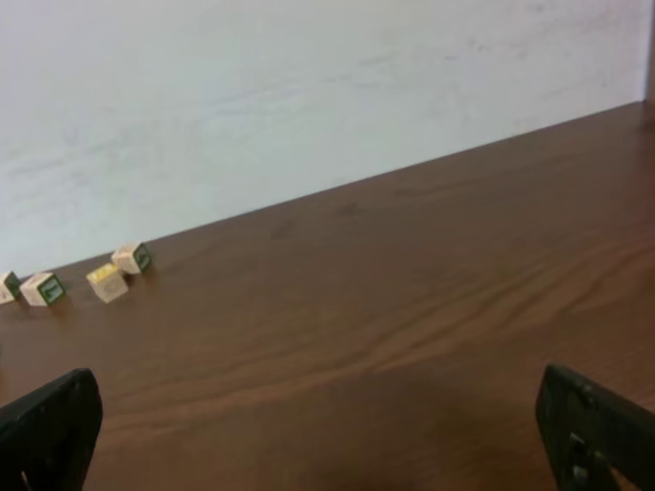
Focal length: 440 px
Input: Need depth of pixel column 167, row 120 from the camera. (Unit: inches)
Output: 21 inches from the camera.
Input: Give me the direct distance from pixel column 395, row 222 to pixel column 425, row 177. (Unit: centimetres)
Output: Just about 12 centimetres.
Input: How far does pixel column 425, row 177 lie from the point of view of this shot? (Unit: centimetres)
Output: I'd estimate 60 centimetres.
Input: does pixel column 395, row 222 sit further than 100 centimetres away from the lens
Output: Nope.
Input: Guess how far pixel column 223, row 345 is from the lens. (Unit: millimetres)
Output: It's about 387 millimetres away.
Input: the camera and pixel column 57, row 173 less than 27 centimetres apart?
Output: Nope.
